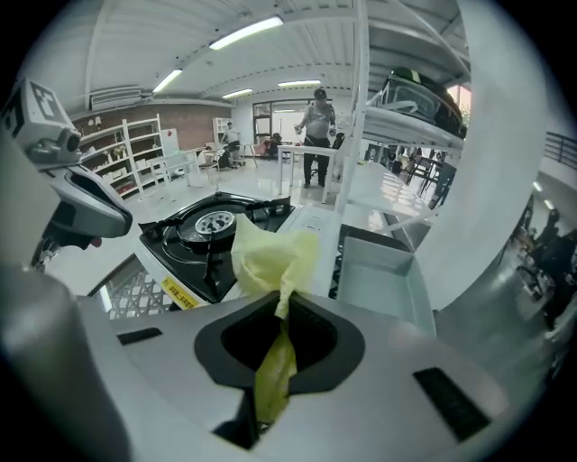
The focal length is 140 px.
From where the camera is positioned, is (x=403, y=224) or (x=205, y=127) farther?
(x=205, y=127)

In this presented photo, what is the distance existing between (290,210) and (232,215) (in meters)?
0.11

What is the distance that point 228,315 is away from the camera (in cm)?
6.3

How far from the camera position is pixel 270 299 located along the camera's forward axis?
0.299 feet

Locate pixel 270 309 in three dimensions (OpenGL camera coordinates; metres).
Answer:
(-0.011, -0.057, -0.085)

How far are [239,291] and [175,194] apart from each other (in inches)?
123.40

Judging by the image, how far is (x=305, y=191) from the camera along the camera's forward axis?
2298mm

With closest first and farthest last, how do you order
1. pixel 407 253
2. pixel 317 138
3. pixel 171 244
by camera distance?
pixel 171 244
pixel 407 253
pixel 317 138

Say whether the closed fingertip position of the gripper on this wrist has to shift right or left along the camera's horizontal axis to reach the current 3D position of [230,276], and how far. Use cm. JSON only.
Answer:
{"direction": "left", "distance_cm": 5.4}

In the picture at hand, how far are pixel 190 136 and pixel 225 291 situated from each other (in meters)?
5.65

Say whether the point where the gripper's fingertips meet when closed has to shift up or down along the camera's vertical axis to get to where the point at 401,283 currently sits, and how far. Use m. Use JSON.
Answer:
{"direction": "down", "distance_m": 0.063}

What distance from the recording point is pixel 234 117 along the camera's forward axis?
4512mm

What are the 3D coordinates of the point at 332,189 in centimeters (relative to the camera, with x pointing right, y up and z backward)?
(85.1, 67.2, -238.0)

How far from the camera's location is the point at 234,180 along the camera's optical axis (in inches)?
109.12

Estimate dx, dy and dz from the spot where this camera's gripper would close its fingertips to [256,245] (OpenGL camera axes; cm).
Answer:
(-2.2, 3.4, -2.3)

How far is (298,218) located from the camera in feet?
0.75

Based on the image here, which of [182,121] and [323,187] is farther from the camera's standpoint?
[182,121]

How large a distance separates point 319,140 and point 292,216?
2.36 m

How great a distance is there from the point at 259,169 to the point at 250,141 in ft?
7.52

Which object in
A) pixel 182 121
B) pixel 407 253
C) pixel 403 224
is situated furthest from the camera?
pixel 182 121

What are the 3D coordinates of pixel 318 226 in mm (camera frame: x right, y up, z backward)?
(52, -1, -213)

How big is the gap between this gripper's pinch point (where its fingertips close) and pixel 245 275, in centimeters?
3.7

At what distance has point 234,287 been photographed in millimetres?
129

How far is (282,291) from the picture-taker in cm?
10.0

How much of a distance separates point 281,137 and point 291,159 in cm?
331.1

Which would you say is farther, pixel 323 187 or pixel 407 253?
pixel 323 187

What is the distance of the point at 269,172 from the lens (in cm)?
328.6
